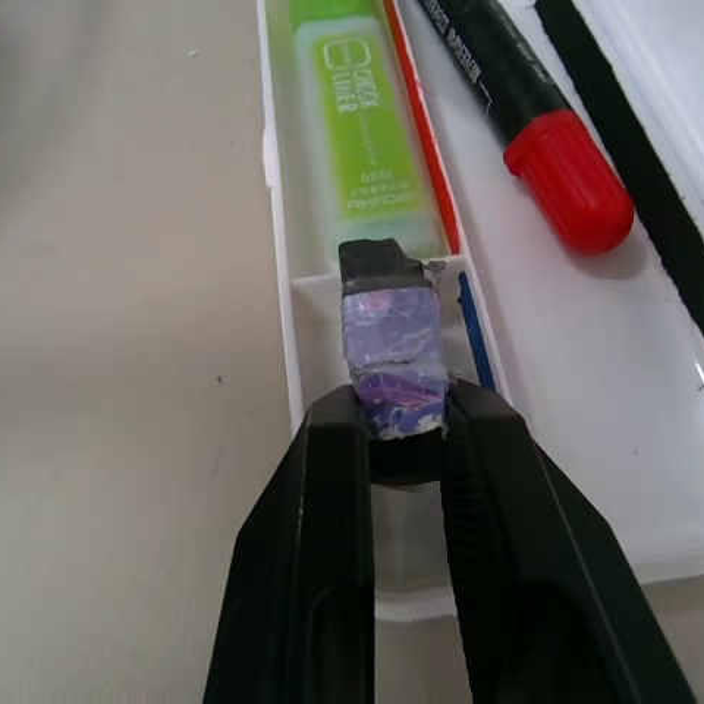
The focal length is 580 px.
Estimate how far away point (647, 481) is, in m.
0.116
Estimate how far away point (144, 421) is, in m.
0.130
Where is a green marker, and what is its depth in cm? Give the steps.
Position in the image: (370, 184)
Opposite edges: (309, 140), (409, 118)
Apparent size = √((409 - 309)² + (140 - 118)²) = 102 px
Real size ≈ 2.3 cm
Depth = focal length · real size / apparent size = 580 · 2.3 / 102 = 13.1 cm
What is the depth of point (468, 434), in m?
0.077
